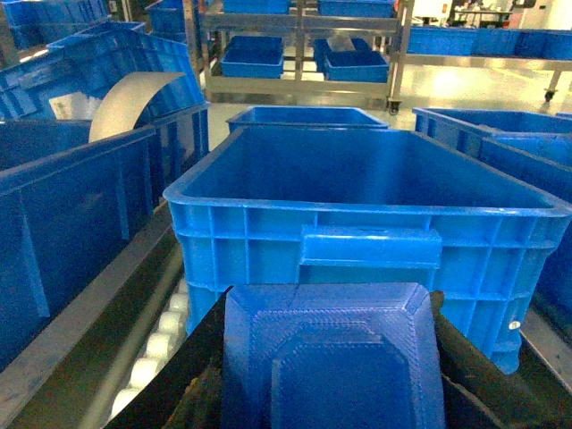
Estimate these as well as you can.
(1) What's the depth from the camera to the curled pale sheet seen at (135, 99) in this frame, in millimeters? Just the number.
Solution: 585
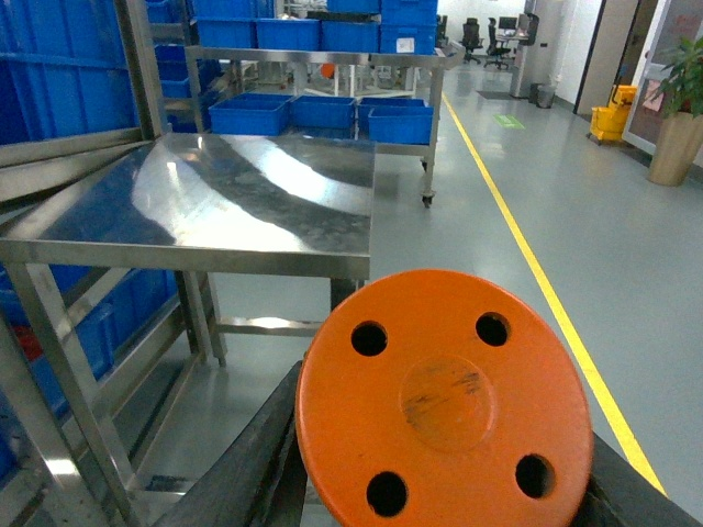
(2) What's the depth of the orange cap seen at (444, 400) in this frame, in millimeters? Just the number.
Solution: 68
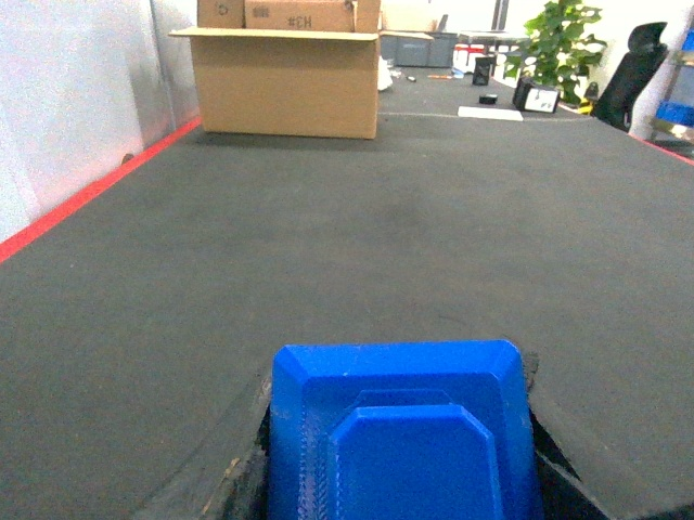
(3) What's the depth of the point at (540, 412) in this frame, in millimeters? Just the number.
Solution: 79
